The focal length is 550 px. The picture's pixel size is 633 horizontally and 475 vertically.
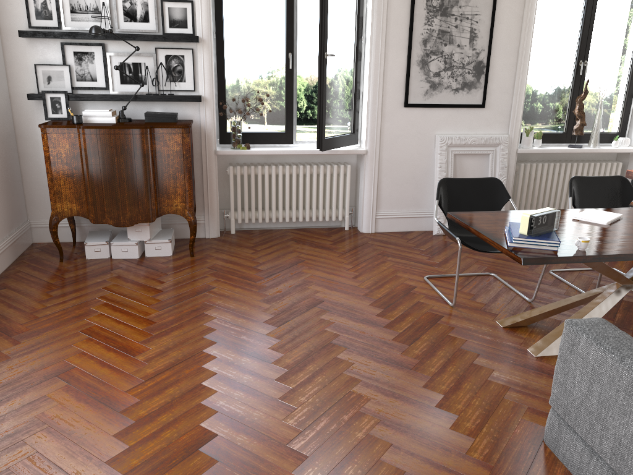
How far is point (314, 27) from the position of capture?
27.6 ft

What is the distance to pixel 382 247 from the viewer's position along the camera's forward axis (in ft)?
18.1

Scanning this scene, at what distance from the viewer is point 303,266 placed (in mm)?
4937

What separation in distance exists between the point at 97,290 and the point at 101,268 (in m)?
0.54

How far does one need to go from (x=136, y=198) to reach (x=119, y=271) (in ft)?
2.13

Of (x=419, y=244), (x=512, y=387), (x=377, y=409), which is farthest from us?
(x=419, y=244)

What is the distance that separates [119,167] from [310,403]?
285 cm

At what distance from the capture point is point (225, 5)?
532 centimetres

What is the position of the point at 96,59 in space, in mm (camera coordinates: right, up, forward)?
(-2006, 1732, 4988)

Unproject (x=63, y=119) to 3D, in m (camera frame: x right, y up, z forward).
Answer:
(-2.28, 1.18, 4.95)

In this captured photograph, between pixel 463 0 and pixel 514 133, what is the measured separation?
147cm

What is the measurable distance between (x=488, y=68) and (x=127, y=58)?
3544mm

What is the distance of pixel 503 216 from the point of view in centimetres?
377

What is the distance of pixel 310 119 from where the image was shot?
883 centimetres

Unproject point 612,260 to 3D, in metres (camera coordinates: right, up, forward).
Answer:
(1.63, -0.06, 3.01)

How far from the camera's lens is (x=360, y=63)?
18.6ft

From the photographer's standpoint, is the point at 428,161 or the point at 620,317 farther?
the point at 428,161

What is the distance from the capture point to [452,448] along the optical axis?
102 inches

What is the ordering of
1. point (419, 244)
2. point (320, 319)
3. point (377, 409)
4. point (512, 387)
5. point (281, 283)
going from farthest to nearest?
point (419, 244)
point (281, 283)
point (320, 319)
point (512, 387)
point (377, 409)

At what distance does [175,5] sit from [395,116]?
2362mm

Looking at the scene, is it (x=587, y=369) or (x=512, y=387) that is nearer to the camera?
(x=587, y=369)

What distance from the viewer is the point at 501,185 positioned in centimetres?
451

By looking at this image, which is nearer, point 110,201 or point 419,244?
point 110,201
